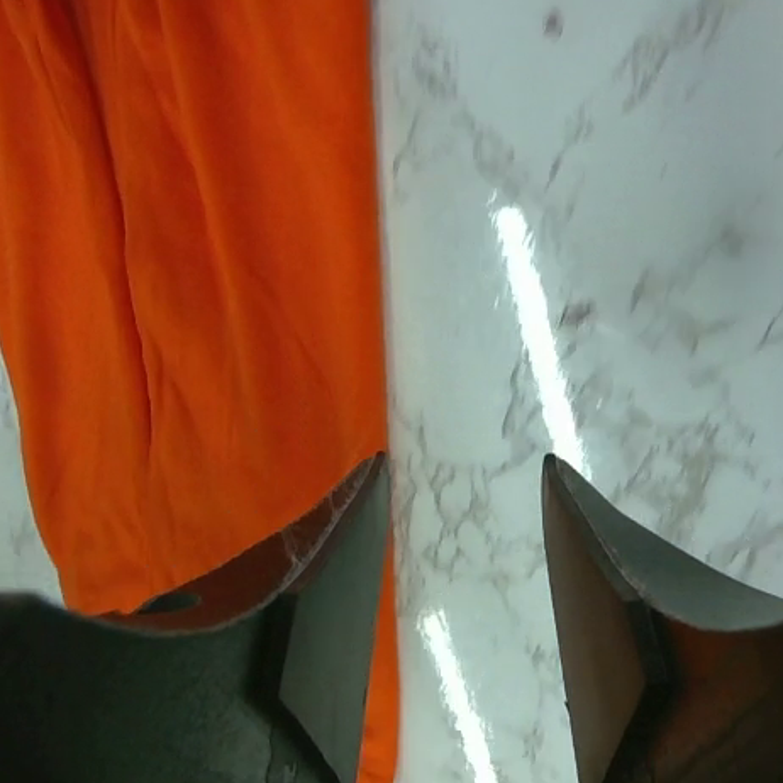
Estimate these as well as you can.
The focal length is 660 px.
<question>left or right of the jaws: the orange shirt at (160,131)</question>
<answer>That's left.</answer>
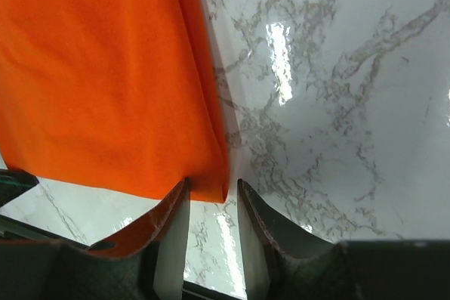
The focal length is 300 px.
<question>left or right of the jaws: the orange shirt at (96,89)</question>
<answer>That's left.</answer>
